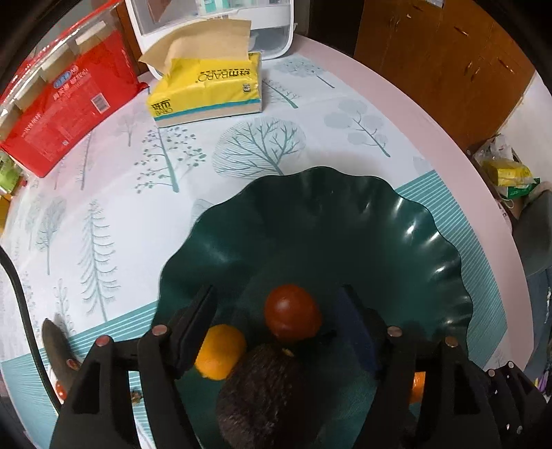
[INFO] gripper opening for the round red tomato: 3.2 centimetres
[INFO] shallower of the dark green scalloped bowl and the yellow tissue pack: the dark green scalloped bowl
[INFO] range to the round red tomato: 11.3 centimetres
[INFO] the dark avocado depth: 7.6 centimetres
